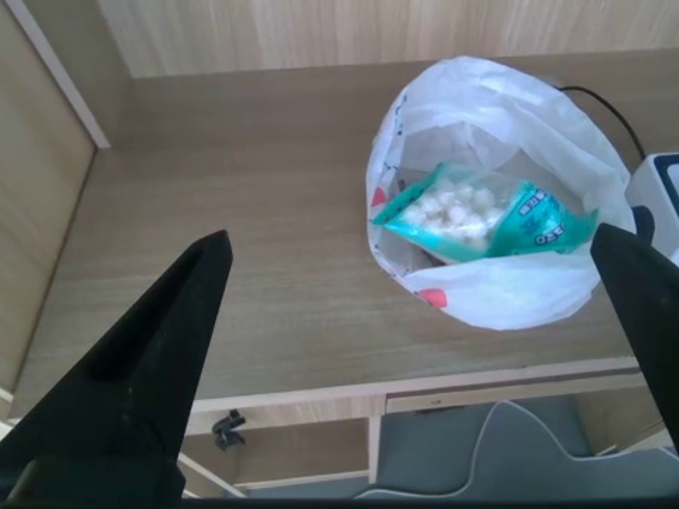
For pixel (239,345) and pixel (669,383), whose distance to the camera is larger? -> pixel (239,345)
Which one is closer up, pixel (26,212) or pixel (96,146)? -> pixel (26,212)
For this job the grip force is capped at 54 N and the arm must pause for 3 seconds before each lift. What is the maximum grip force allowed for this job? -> The maximum grip force allowed is 54 N.
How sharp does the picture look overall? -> The picture is a little soft, with fine details such as small printing hard to make out.
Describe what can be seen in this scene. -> An open white plastic bag sits on a wooden desk, with a teal and clear packet of small white pieces inside it. Two dark gripper fingers reach in from the sides, and part of a white device with a black cable shows at the right edge. Below the desk's front edge are an open compartment and a pale cable on a grey surface.
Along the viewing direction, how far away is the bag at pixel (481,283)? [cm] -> 36.3 cm
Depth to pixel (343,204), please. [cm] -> 51.4 cm
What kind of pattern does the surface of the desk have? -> Wood grain
